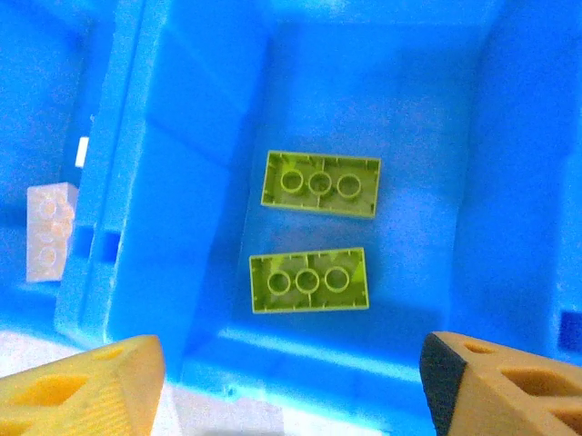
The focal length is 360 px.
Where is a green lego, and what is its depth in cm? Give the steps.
Location: (302, 182)
Opposite edges: (264, 177), (377, 189)
Apparent span = √((377 − 264)² + (189 − 177)²) = 114 px
True span ≈ 6.4 cm
Distance = focal length × true span ÷ apparent span = 360 × 6.4 ÷ 114 = 20.2 cm
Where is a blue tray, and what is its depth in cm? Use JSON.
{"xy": [459, 93], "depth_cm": 21.0}
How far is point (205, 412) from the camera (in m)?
0.23
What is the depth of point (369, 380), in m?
0.18
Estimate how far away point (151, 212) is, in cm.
14.0
